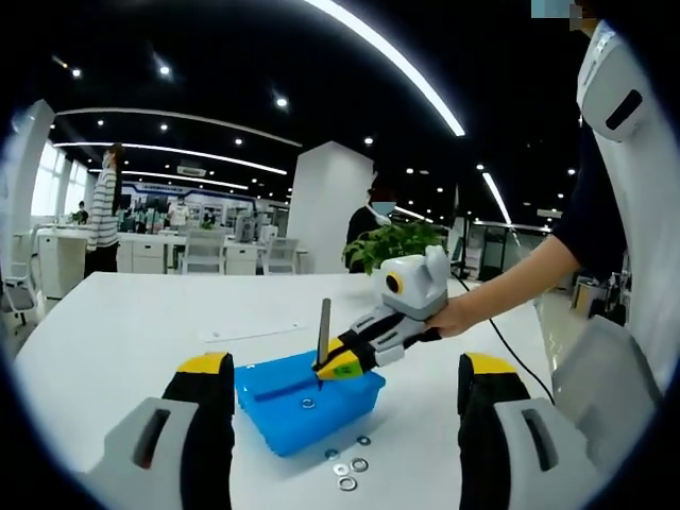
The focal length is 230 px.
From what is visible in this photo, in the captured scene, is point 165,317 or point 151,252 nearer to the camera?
point 165,317

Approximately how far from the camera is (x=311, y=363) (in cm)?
31.4

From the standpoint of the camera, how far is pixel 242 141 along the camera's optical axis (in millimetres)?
3823

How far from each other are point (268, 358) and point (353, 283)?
882 mm

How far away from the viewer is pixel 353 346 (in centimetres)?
24.8

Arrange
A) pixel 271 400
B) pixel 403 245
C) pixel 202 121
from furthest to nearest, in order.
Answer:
pixel 202 121, pixel 403 245, pixel 271 400

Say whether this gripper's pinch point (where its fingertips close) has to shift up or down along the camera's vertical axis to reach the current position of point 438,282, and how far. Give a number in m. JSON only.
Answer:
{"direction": "up", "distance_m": 0.029}

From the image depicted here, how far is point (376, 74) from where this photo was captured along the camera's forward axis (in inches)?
76.05

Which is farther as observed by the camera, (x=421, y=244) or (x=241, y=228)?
(x=241, y=228)

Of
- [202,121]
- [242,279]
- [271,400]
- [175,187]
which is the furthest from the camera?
[175,187]

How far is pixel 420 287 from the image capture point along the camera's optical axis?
236 millimetres

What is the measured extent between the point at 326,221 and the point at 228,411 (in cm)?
343.0

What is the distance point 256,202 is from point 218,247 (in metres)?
3.698

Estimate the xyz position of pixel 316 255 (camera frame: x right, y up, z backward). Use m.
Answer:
(-0.428, 0.004, -3.371)

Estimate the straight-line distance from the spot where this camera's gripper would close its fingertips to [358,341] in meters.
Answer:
0.149

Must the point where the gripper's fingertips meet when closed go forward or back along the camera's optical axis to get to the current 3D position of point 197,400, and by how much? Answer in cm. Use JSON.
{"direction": "back", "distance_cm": 6.0}

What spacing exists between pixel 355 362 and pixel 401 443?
12.7 centimetres

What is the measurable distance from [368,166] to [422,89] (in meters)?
2.245

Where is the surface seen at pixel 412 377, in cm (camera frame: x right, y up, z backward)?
(12.2, -21.9, -34.6)

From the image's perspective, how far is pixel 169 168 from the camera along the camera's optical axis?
13.865ft

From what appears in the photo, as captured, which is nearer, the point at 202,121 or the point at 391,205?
the point at 391,205

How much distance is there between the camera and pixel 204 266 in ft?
6.843

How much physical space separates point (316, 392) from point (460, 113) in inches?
128.72

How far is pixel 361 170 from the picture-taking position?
3.836m

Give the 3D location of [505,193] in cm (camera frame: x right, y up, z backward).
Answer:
(380.0, 146.2, -415.9)

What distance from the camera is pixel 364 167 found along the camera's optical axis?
3872mm

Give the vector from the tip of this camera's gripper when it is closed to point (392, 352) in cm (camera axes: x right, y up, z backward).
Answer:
(4.8, -4.5, -10.6)
